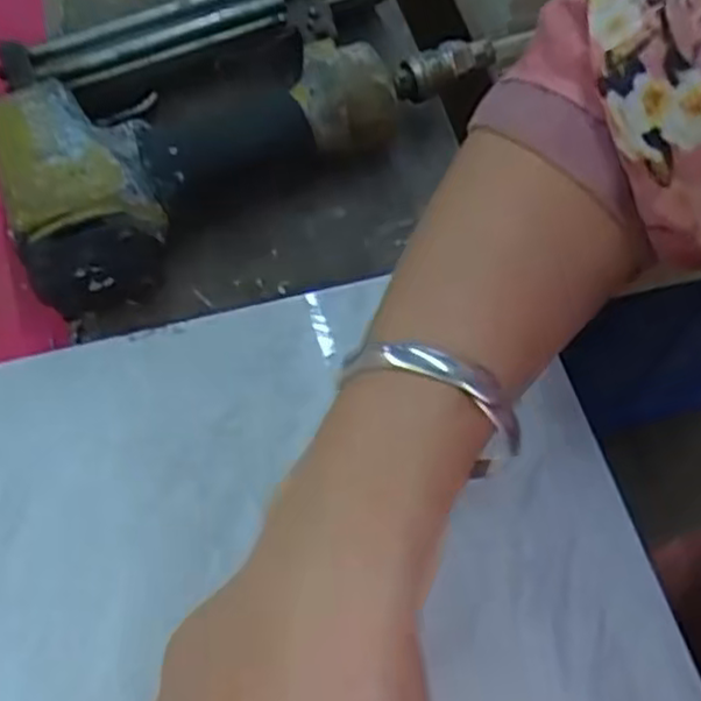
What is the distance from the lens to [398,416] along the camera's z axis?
23.6 cm

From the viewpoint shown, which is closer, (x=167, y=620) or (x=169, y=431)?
(x=167, y=620)

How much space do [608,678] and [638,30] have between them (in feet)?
0.744

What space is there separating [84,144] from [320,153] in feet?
0.368

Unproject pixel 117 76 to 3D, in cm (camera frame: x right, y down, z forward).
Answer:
(-12.2, -14.3, 42.9)

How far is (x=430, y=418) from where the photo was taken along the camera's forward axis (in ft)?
0.768

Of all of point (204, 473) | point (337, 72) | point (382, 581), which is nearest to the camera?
point (382, 581)

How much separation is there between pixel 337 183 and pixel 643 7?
0.619ft

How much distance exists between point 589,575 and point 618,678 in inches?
1.51

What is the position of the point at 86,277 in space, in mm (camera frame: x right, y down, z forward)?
(-117, -32, 363)

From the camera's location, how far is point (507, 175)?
0.262 metres

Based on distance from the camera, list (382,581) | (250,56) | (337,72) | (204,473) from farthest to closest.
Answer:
1. (250,56)
2. (337,72)
3. (204,473)
4. (382,581)

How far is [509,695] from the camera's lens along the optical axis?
302 mm

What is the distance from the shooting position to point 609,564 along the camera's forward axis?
32.8 centimetres

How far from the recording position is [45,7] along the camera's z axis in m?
0.496

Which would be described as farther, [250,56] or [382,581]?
[250,56]

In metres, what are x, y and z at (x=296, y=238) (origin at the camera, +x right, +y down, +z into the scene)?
(-0.027, -0.056, 0.413)

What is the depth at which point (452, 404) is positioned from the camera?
0.236 m

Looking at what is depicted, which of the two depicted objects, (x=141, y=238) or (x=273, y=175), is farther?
(x=273, y=175)

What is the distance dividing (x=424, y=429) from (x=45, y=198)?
20.8 centimetres

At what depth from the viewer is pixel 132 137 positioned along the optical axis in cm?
39.3

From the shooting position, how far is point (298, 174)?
40.9 cm

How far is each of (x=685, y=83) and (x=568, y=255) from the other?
58 millimetres
